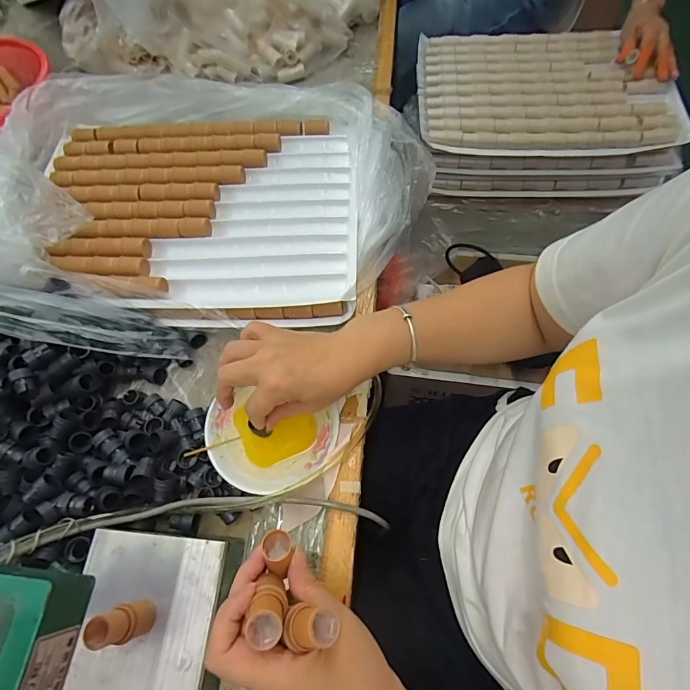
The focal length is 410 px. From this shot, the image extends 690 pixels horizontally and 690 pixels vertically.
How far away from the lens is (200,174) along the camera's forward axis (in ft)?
1.78

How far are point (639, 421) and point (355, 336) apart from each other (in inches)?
8.37

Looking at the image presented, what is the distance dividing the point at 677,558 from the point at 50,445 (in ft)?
1.59

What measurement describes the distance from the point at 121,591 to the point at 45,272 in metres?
0.33

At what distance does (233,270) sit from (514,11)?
0.90 m

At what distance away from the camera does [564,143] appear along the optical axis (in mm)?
683

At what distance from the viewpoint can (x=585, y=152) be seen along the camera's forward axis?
0.69 m

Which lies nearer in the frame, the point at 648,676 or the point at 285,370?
the point at 648,676

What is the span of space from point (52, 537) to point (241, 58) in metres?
0.71

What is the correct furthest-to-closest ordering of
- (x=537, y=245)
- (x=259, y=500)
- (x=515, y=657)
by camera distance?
1. (x=537, y=245)
2. (x=259, y=500)
3. (x=515, y=657)

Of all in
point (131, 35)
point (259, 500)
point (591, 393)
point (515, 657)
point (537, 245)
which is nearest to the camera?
point (591, 393)

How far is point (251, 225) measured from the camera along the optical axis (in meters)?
0.51

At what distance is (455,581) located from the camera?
359 millimetres

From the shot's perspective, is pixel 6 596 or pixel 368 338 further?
pixel 368 338

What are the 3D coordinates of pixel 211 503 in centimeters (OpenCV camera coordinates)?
(-12.7, 15.0, 38.4)

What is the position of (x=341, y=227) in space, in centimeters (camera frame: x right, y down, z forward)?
(-0.4, -14.5, 50.1)

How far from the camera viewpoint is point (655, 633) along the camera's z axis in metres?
0.17

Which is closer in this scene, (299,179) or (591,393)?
(591,393)

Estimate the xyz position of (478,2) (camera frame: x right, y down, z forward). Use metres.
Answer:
(0.292, -0.750, 0.887)

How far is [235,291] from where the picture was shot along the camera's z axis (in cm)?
47.5

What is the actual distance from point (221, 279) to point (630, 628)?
459mm

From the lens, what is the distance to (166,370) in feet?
1.56

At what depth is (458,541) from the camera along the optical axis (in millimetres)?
364
